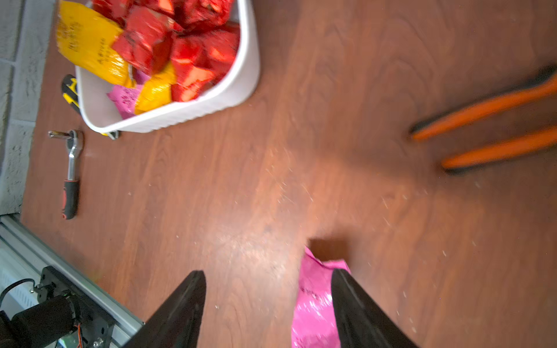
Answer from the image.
(1) Please say if the pink packet seen at x=314, y=322 is on the left or right of the tool.
Solution: Right
(2) how far is the hand from the yellow packet seen at x=88, y=33 at the finger tips
A rough figure will do.
Solution: 31cm
(3) How far does the TCP still need to travel forward to reach the level of the pink packet seen at x=314, y=322? A rough figure will do.
Solution: 4cm
(4) Give me the in-plane correction for aiming the gripper at the red packet seen at x=144, y=44. A rough figure will do.
Solution: 12cm to the left / 11cm up
(5) Is the red packet seen at x=144, y=44 still farther away than 30cm along the line the tool tip is pointing?
Solution: No
